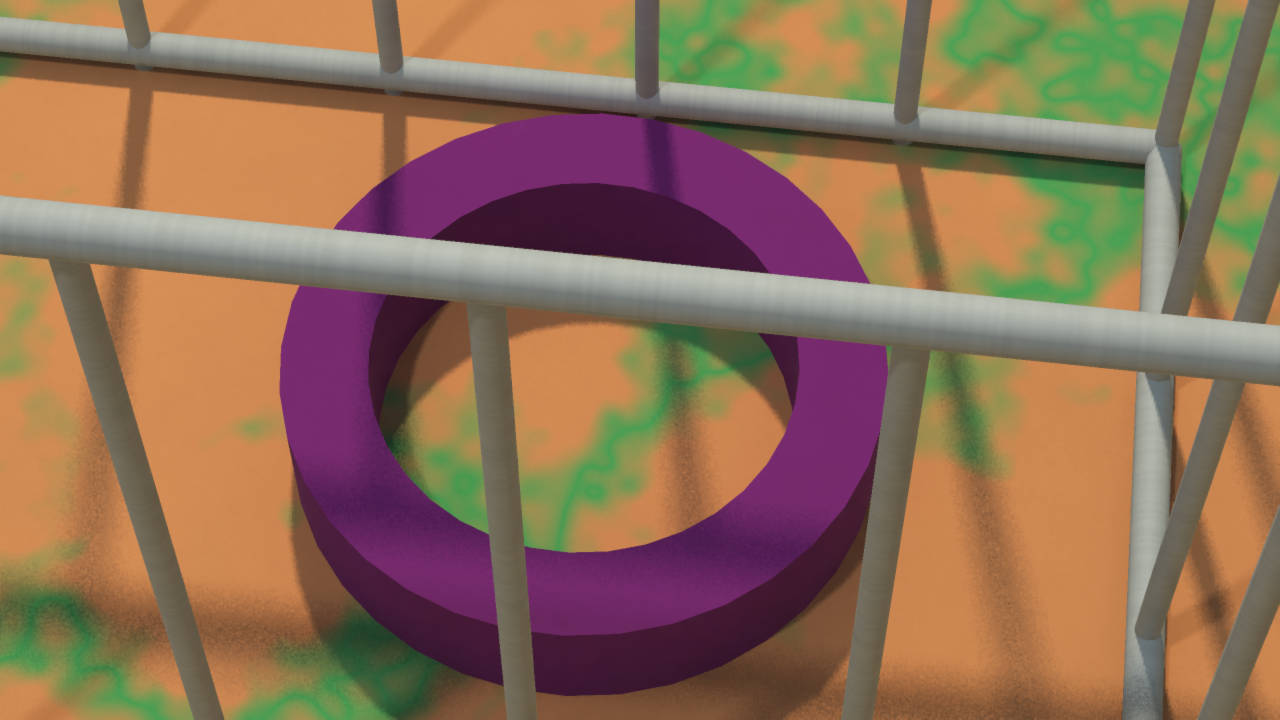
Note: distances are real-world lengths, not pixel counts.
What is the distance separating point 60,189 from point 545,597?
0.460ft

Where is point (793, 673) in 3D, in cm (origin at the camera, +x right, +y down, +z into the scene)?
(2.7, 5.5, 51.7)

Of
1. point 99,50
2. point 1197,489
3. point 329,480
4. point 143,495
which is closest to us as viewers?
point 143,495

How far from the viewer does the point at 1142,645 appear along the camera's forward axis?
1.676ft

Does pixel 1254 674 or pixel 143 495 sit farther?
pixel 1254 674

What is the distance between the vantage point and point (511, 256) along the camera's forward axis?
13.38 inches

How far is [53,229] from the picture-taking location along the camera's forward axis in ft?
1.123

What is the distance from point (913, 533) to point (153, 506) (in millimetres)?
174

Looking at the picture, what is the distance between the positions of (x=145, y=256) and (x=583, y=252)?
0.224 metres

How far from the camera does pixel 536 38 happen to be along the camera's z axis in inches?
23.18

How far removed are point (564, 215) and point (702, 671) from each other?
0.300ft

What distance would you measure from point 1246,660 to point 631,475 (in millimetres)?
164

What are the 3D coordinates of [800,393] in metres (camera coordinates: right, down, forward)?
(0.028, 0.006, 0.518)

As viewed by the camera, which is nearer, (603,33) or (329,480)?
(329,480)

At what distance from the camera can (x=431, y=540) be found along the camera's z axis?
50.4cm

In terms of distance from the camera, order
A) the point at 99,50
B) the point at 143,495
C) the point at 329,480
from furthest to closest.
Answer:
1. the point at 99,50
2. the point at 329,480
3. the point at 143,495

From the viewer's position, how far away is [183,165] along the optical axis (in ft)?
1.880

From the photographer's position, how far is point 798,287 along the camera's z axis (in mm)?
338

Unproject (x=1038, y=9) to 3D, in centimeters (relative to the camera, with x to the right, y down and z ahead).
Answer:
(8.0, -7.0, 59.2)

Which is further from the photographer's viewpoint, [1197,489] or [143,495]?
[1197,489]

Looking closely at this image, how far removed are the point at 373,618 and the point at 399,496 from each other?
2.7 cm

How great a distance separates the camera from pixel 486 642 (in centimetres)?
50.3

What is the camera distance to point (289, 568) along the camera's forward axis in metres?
0.528
